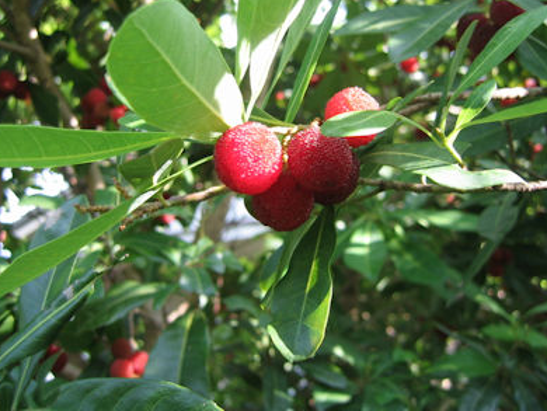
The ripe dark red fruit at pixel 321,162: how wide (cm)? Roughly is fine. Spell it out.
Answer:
two centimetres
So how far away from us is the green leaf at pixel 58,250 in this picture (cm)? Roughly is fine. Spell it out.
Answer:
twenty-three centimetres
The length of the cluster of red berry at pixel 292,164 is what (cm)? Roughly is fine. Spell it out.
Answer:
five centimetres
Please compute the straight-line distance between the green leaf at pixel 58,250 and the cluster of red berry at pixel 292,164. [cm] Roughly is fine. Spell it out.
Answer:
seven centimetres
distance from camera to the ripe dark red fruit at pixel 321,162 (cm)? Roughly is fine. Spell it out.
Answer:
twenty-six centimetres
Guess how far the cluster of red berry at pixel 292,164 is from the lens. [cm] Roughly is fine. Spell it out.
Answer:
twenty-seven centimetres
